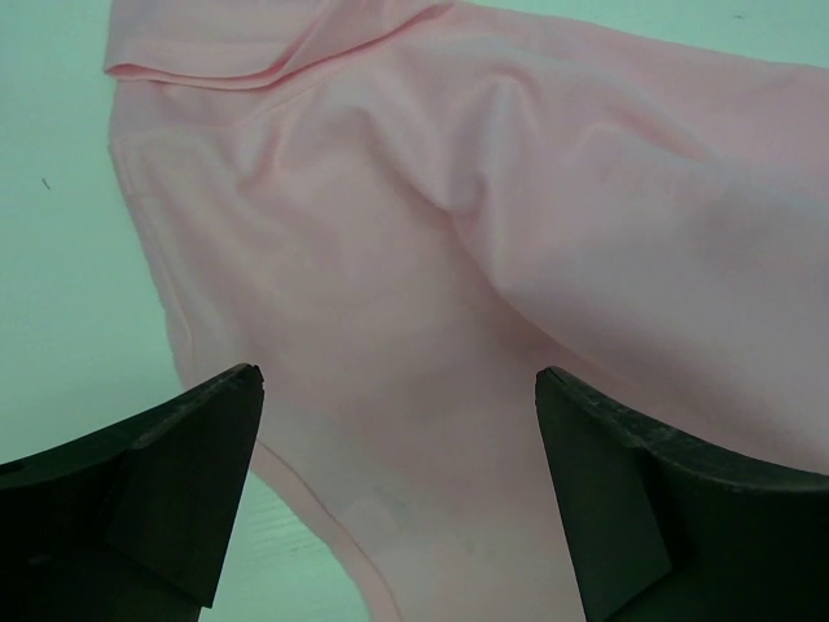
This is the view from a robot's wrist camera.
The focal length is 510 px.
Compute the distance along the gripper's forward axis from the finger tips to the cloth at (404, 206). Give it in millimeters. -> 119
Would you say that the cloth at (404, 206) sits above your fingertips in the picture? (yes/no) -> Yes
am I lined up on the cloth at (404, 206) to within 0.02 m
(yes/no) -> No
